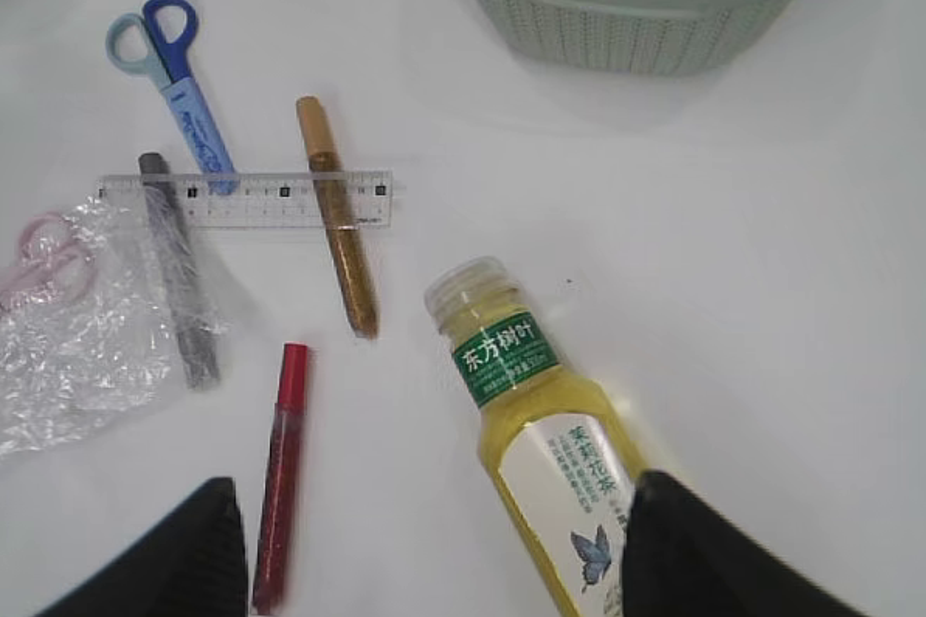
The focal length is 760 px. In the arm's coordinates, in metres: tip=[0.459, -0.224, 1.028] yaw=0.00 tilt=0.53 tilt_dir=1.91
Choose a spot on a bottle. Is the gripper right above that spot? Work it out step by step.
Bottle: pixel (560, 458)
Spot straight below the gripper: (510, 432)
Gap right in the picture: about 0.020 m
Gap up in the picture: about -0.010 m
Picture right, in the arm's axes = (cos(yaw), sin(yaw)) = (cos(0.00), sin(0.00)) = (1.000, 0.000)
Picture up, in the arm's axes = (-sin(yaw), cos(yaw)) = (0.000, 1.000)
Move = gap right * picture right + gap up * picture up = 0.020 * (1.000, 0.000) + (-0.010) * (0.000, 1.000) = (0.020, -0.010) m
New position = tip + move = (0.459, -0.224) + (0.020, -0.010) = (0.479, -0.234) m
Distance to move = sqrt(0.020^2 + (-0.010)^2) = 0.022 m
Lined up (within 0.02 m)? 0.022 >= 0.02, so no
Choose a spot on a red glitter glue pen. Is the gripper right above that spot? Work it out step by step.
Red glitter glue pen: pixel (287, 427)
Spot straight below the gripper: (510, 432)
Gap right in the picture: about -0.112 m
Gap up in the picture: about 0.000 m
Picture right, in the arm's axes = (cos(yaw), sin(yaw)) = (cos(0.00), sin(0.00)) = (1.000, 0.000)
Picture up, in the arm's axes = (-sin(yaw), cos(yaw)) = (0.000, 1.000)
Move = gap right * picture right + gap up * picture up = -0.112 * (1.000, 0.000) + 0.000 * (0.000, 1.000) = (-0.112, 0.000) m
New position = tip + move = (0.459, -0.224) + (-0.112, 0.000) = (0.347, -0.224) m
Distance to move = sqrt((-0.112)^2 + 0.000^2) = 0.112 m
Lined up (within 0.02 m)? 0.112 >= 0.02, so no
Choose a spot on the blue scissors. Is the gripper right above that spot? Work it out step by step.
Blue scissors: pixel (163, 64)
Spot straight below the gripper: (510, 432)
Gap right in the picture: about -0.193 m
Gap up in the picture: about 0.198 m
Picture right, in the arm's axes = (cos(yaw), sin(yaw)) = (cos(0.00), sin(0.00)) = (1.000, 0.000)
Picture up, in the arm's axes = (-sin(yaw), cos(yaw)) = (0.000, 1.000)
Move = gap right * picture right + gap up * picture up = -0.193 * (1.000, 0.000) + 0.198 * (0.000, 1.000) = (-0.193, 0.198) m
New position = tip + move = (0.459, -0.224) + (-0.193, 0.198) = (0.266, -0.026) m
Distance to move = sqrt((-0.193)^2 + 0.198^2) = 0.277 m
Lined up (within 0.02 m)? 0.277 >= 0.02, so no
